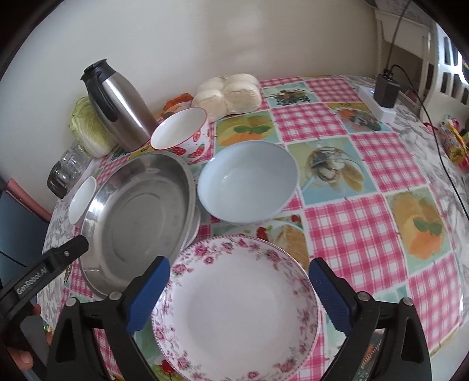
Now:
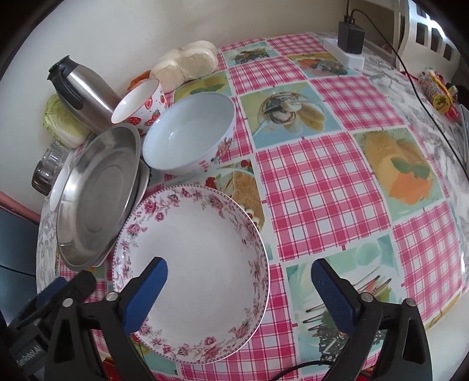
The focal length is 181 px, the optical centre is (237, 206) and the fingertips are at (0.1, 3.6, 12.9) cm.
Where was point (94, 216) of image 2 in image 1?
[125, 243]
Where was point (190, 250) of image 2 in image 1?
[241, 295]
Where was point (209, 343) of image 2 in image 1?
[252, 377]
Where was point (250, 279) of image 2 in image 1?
[297, 323]
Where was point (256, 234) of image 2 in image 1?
[311, 289]
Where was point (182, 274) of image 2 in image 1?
[228, 314]
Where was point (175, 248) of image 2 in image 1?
[222, 291]
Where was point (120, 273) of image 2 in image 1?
[160, 309]
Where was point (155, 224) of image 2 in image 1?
[203, 266]
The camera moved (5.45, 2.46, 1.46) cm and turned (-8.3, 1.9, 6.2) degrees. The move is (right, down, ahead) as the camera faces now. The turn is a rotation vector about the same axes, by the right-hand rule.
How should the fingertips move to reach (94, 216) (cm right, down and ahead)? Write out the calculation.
Match in image 1: (125, 243)
Lens distortion: too large to triangulate
Estimated depth ≈ 21.3 cm
Right of the camera ≈ -22.2 cm
Down from the camera ≈ 1.5 cm
Offset = (right, down, depth) - fingertips = (-22.2, 1.5, 21.3) - (0.1, 3.6, 12.9) = (-22.3, -2.1, 8.4) cm
Would closing now pinch that exact spot? no
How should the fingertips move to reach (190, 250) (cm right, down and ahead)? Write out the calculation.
Match in image 1: (241, 295)
Lens distortion: small
Without the rotation = (241, 295) rotated by (8.3, -1.9, -6.2) degrees = (243, 264)
Shift in x = 243 - 190 = 53 px
Pixels from centre = 243 - 237 = 6 px
Depth = (focal length × move right - pixels from centre × move ahead) / shift = (181 × 5.45 - 6 × 1.46) / 53 = (986.45 - 8.76) / 53 = 977.69 / 53 = 18.4 cm
Right of the camera ≈ -5.0 cm
Down from the camera ≈ 4.6 cm
Offset = (right, down, depth) - fingertips = (-5.0, 4.6, 18.4) - (0.1, 3.6, 12.9) = (-5.1, 1.0, 5.5) cm
Would closing now pinch that exact spot? no
